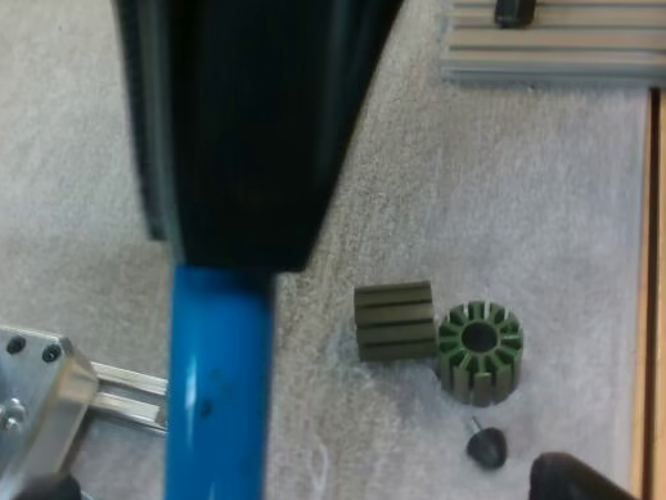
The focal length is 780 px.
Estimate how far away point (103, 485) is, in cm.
42.2
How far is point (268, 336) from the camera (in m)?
0.127
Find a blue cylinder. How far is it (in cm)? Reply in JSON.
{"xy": [223, 307], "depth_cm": 12.3}
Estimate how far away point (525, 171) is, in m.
0.468
